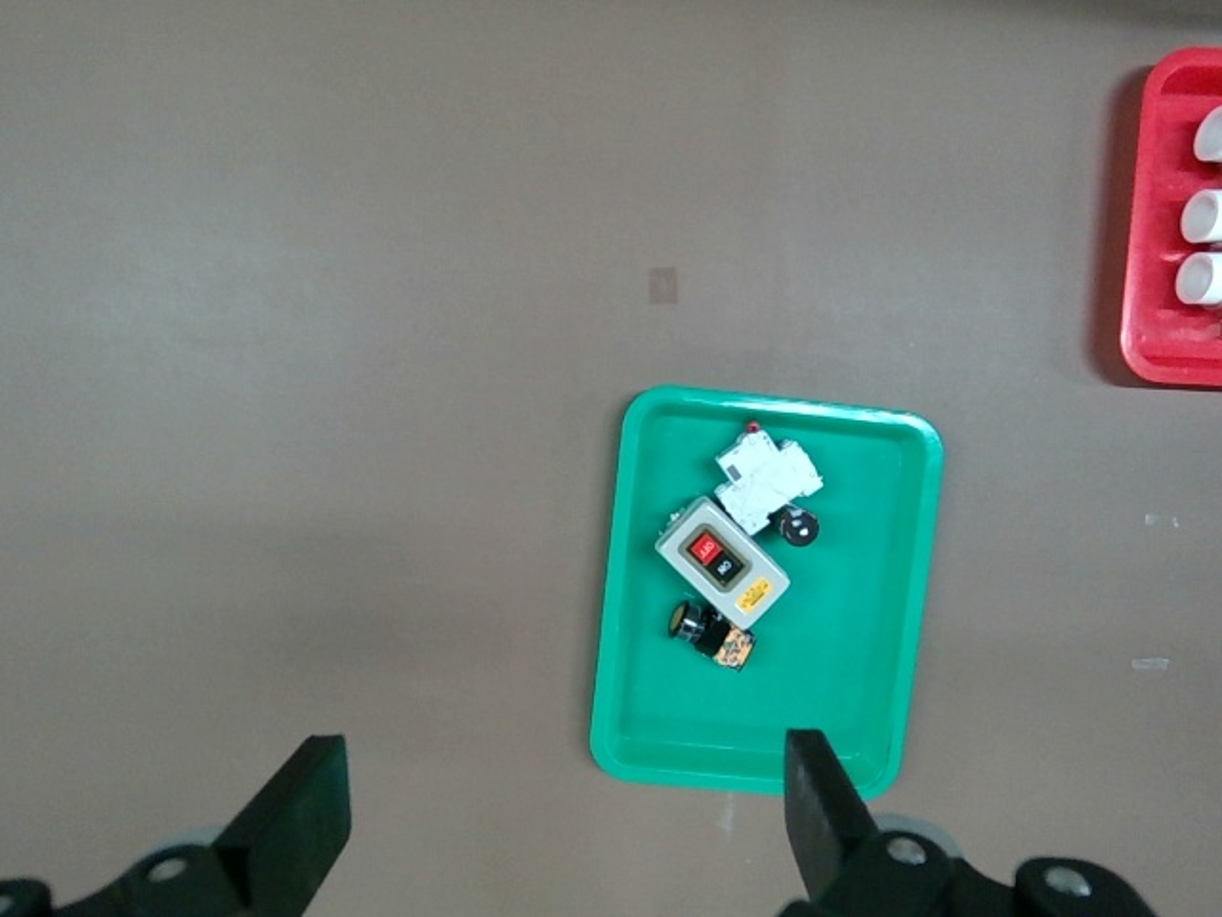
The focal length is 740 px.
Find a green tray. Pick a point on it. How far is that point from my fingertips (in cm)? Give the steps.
Where the fingertips would meet: pixel (570, 746), depth: about 16.4 cm
Green tray: pixel (684, 721), depth: about 64.2 cm
Forward = object depth - fingertip depth = 64.2 - 16.4 = 47.8 cm
Right of the fingertips: about 6.9 cm
Down from the fingertips: about 15.9 cm
Total distance = sqrt(forward^2 + right^2 + down^2) = sqrt(47.8^2 + 6.9^2 + 15.9^2) = 50.8 cm
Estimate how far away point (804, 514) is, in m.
0.579
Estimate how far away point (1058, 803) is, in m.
0.654
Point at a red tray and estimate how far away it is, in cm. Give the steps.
Pixel: (1169, 339)
Opposite edges: (1171, 54), (1171, 383)
Apparent size = 383 - 54 = 329 px
True size: about 25.9 cm
Depth = focal length * true size / apparent size = 740 * 25.9 / 329 = 58.3 cm
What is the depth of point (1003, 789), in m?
0.652
